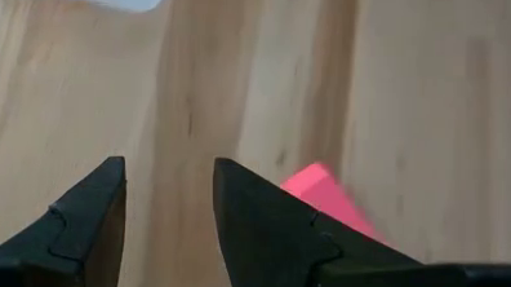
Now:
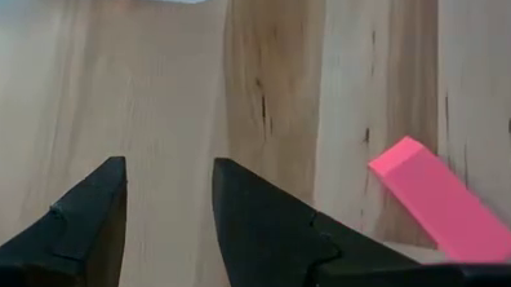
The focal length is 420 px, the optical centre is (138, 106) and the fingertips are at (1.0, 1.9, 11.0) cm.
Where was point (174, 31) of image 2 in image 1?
[114, 36]
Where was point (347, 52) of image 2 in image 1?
[272, 80]
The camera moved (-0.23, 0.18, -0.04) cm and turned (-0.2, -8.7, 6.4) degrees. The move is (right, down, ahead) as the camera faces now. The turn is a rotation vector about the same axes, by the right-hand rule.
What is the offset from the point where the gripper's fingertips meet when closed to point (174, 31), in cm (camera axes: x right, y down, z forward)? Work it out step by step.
Same point in image 1: (114, 36)
Lens distortion: small
Corrected for the turn = (114, 36) rotated by (0.2, 8.7, -6.4) degrees = (170, 34)
Disparity in x = 170 - 174 = -4 px, too small to triangulate
Estimated depth ≈ 20.9 cm
Right of the camera = (x - centre x) × depth / focal length = (174 - 138) × 20.9 / 420 = 1.8 cm
Down from the camera = (y - centre y) × depth / focal length = (31 - 106) × 20.9 / 420 = -3.7 cm
From the fingertips = (right, down, depth) - fingertips = (1.8, -3.7, 20.9) - (1.0, 1.9, 11.0) = (0.8, -5.6, 9.9) cm
Would closing now pinch that exact spot? no
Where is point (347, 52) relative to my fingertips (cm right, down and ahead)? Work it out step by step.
Same point in image 1: (272, 80)
Lens distortion: small
Corrected for the turn = (272, 80) rotated by (0.2, 8.7, -6.4) degrees = (342, 57)
Disparity in x = 342 - 347 = -5 px, too small to triangulate
Estimated depth ≈ 18.3 cm
Right of the camera = (x - centre x) × depth / focal length = (347 - 138) × 18.3 / 420 = 9.1 cm
Down from the camera = (y - centre y) × depth / focal length = (52 - 106) × 18.3 / 420 = -2.4 cm
From the fingertips = (right, down, depth) - fingertips = (9.1, -2.4, 18.3) - (1.0, 1.9, 11.0) = (8.1, -4.3, 7.3) cm
Would closing now pinch that exact spot? no
